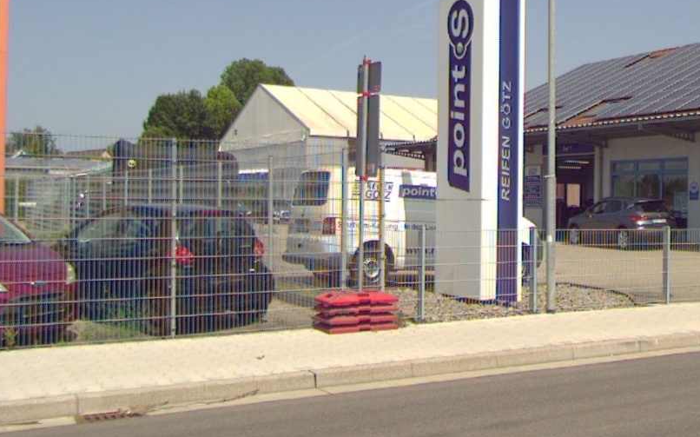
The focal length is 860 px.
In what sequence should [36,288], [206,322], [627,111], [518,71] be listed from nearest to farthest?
[36,288] → [206,322] → [518,71] → [627,111]

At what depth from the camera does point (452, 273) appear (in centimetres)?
1277

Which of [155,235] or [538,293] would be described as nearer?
[155,235]

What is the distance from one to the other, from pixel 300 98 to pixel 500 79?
58062 mm

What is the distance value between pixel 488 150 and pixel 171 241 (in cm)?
496

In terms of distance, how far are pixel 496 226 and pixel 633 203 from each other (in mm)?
14545

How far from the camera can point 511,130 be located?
12.0 meters

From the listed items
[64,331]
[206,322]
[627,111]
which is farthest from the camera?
[627,111]

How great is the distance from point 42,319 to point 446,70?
671cm

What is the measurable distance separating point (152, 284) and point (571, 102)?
91.0 feet

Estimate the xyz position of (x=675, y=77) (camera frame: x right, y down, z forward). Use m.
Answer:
(12.28, -5.09, 31.39)

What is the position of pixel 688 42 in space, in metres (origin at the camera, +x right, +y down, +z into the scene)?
(15.47, -7.74, 37.91)

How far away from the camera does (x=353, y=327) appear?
9.37 metres

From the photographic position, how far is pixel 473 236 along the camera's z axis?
1228cm

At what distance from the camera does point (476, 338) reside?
29.4 ft

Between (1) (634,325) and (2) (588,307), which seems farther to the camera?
(2) (588,307)

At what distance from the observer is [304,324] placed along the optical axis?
9.54 meters

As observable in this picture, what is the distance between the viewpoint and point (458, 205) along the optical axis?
12.6m

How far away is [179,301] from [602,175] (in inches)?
949

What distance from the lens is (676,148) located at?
2766 centimetres

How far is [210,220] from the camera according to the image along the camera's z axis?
953cm

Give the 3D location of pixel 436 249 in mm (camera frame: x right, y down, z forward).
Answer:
(1345, 466, 13121)

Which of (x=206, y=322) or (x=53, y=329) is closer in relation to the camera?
(x=53, y=329)
